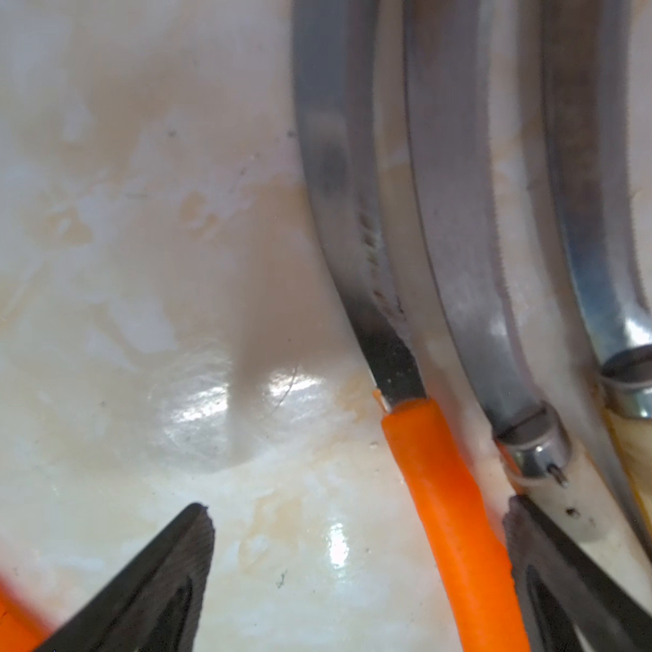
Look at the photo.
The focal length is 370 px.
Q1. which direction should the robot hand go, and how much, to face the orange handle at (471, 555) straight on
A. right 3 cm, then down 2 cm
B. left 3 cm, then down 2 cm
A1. A. right 3 cm, then down 2 cm

